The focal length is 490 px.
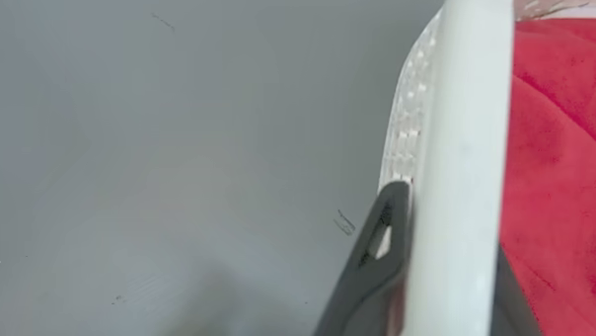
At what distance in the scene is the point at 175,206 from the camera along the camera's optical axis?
245 mm

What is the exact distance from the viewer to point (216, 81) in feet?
0.774

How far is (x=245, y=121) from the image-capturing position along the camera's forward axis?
0.238 meters

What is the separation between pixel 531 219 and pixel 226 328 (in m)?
0.166

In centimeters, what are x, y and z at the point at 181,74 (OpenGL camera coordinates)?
(-5.1, 4.3, -23.6)

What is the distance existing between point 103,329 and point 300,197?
0.114 metres

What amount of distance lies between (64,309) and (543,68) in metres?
0.239

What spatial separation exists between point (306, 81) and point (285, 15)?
0.031 meters

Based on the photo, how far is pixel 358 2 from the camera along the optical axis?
22.9 centimetres

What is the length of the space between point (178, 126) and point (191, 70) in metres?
0.027

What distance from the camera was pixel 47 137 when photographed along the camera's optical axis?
0.241 meters

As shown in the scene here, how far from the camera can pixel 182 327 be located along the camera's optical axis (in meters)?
0.254

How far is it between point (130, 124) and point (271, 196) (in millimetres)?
71

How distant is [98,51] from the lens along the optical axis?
0.234 meters

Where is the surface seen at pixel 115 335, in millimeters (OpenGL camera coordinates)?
(-86, -81, -256)

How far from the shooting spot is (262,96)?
0.236 meters

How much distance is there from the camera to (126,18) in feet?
0.761

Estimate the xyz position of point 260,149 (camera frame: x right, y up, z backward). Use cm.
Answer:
(-1.6, 0.9, -24.0)
